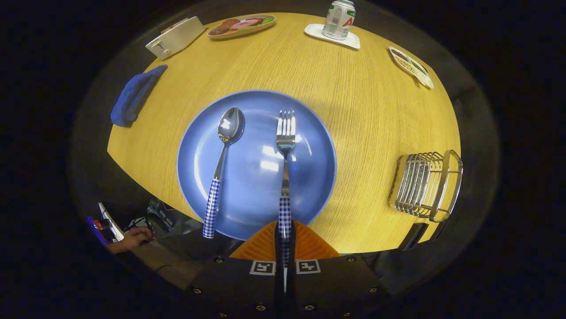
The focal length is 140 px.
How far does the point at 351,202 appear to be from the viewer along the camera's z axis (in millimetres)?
188

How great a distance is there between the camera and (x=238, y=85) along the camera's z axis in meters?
0.194

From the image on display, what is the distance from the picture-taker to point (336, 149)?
0.626 feet

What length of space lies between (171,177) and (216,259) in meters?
0.204

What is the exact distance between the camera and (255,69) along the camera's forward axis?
19.5 centimetres

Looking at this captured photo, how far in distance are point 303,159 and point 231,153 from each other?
9.5cm

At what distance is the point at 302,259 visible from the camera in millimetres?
73

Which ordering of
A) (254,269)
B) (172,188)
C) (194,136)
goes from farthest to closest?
(172,188), (194,136), (254,269)

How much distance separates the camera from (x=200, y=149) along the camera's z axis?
0.178 meters

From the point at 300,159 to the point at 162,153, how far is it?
0.802ft

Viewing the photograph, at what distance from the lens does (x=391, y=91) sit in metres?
0.192

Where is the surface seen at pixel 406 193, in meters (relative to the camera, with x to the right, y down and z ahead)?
(0.173, 0.047, 0.152)

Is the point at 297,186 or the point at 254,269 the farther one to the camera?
the point at 297,186

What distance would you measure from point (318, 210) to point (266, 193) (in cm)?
7.0

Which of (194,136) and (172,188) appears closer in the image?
(194,136)

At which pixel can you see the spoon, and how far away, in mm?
[223,155], 178 mm

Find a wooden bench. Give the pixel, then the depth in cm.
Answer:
(367, 115), 19.2 cm

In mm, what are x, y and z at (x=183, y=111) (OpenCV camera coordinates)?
(-181, -108, 193)

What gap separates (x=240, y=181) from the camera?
184mm

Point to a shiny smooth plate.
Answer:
[256, 195]
